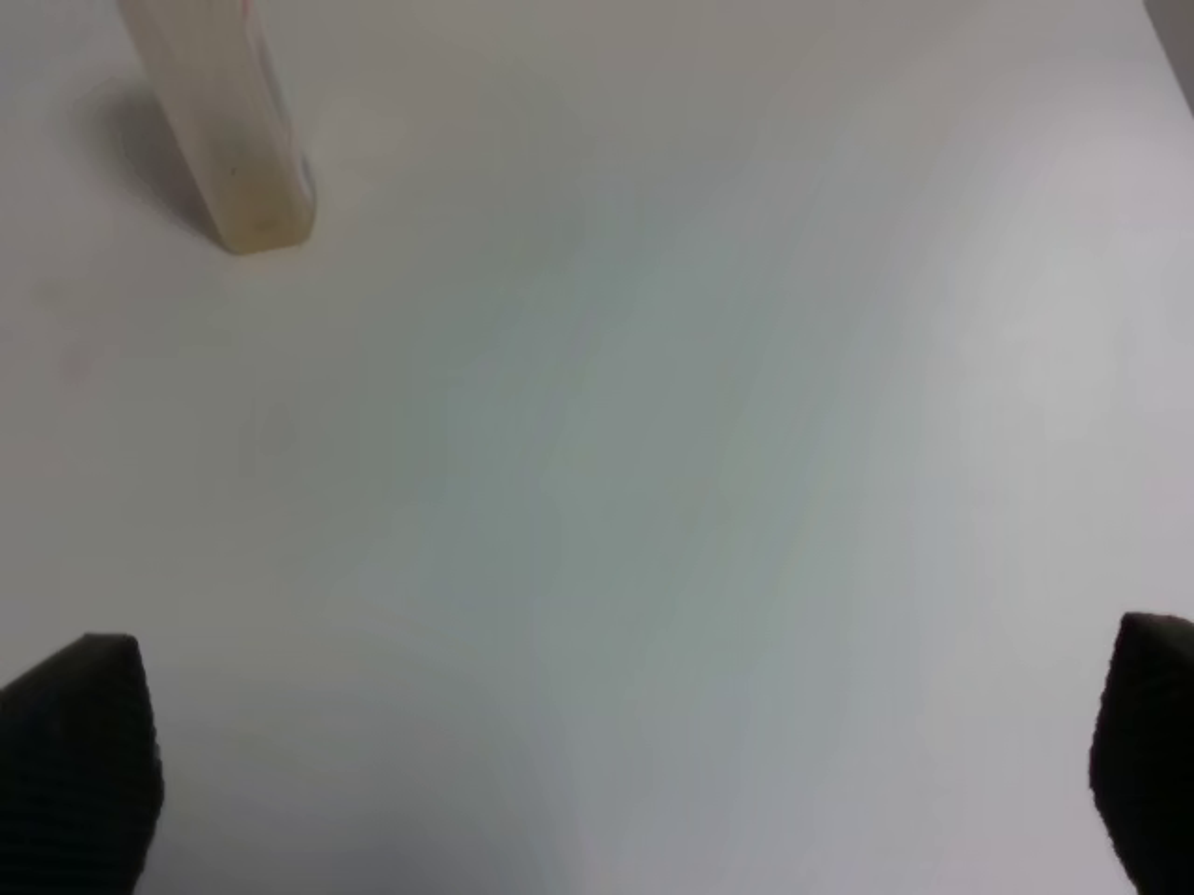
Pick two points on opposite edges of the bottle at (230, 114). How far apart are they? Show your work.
Real size ~ 4.0 cm
Edge pixels: (174, 133), (280, 98)
Apparent size = sqrt((280 - 174)**2 + (133 - 98)**2) = 112 px
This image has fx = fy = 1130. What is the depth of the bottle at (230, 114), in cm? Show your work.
Distance = focal length * real size / apparent size = 1130 * 4.0 / 112 = 40.4 cm
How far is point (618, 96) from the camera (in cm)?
54.1
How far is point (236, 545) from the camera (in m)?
0.40
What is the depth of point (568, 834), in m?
0.34
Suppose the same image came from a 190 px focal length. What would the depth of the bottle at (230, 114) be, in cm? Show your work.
Distance = focal length * real size / apparent size = 190 * 4.0 / 112 = 6.8 cm
